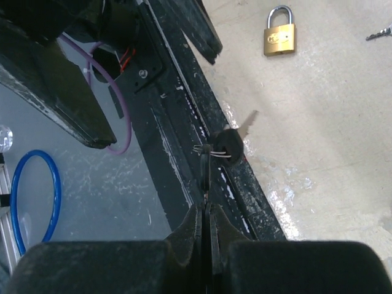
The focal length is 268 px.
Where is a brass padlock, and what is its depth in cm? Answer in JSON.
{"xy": [280, 35], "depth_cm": 31.4}
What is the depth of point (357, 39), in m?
0.28
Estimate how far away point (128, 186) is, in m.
0.43
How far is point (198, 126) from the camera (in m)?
0.38
